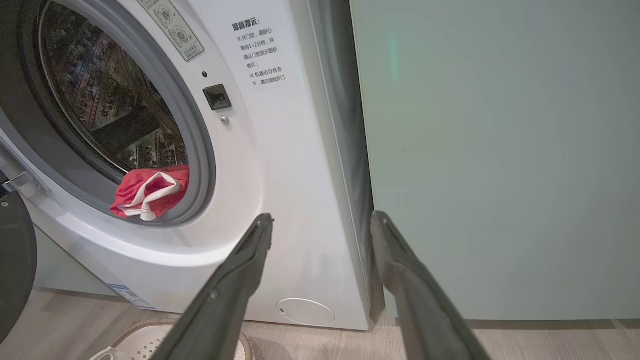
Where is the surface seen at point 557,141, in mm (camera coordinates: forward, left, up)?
(199, -202, 34)

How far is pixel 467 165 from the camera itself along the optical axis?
0.742ft

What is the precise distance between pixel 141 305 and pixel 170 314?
0.246ft

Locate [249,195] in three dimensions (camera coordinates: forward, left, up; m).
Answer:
(0.313, 0.089, -0.018)

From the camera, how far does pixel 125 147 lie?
1.746 ft

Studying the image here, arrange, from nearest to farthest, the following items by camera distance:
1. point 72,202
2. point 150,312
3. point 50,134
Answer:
point 50,134 < point 72,202 < point 150,312

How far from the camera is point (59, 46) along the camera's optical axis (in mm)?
400

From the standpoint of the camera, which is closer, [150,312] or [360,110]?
[360,110]

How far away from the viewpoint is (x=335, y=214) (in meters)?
0.28

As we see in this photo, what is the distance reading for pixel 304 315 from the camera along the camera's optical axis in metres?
0.47

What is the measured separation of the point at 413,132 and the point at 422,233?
0.441ft

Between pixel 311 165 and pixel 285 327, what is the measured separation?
17.30 inches

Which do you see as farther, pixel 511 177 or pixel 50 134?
pixel 50 134

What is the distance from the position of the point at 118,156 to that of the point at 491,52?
25.71 inches

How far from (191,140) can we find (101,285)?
0.58m

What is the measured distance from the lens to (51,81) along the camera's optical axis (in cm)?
35.8

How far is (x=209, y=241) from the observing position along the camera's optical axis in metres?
0.40

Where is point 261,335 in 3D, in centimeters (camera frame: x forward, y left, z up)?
(52.6, 12.6, -33.5)

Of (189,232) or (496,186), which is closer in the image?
(496,186)

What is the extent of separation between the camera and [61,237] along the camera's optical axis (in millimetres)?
453

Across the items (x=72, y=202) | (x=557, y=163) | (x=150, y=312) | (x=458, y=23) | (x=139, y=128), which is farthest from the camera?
(x=150, y=312)

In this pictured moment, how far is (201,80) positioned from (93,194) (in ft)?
1.05

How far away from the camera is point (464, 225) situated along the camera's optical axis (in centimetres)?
27.1
